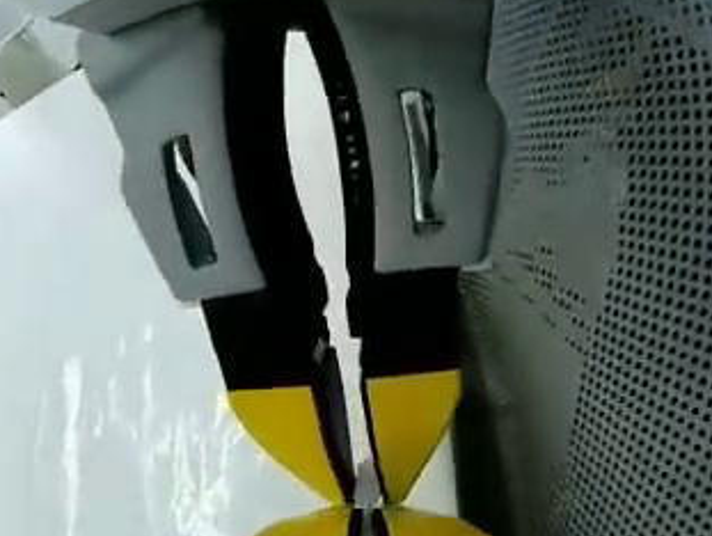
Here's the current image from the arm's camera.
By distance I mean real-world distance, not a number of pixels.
the spot at x=681, y=83 to the spot at x=626, y=202 dist ... 1.5 inches
direct distance the spot at x=708, y=484–the spot at x=145, y=349 ... 10.5 inches
depth diff the spot at x=626, y=202 - the spot at x=681, y=83 ... 0.9 inches
true distance the spot at x=706, y=436 to the spot at x=607, y=129 ... 3.4 inches
the spot at x=607, y=129 depth value ... 4.8 inches
lens-to-spot at x=145, y=349 distance ... 10.1 inches
viewer distance to the spot at x=706, y=436 ... 3.5 inches
depth reading for the spot at x=708, y=10 ... 3.2 inches
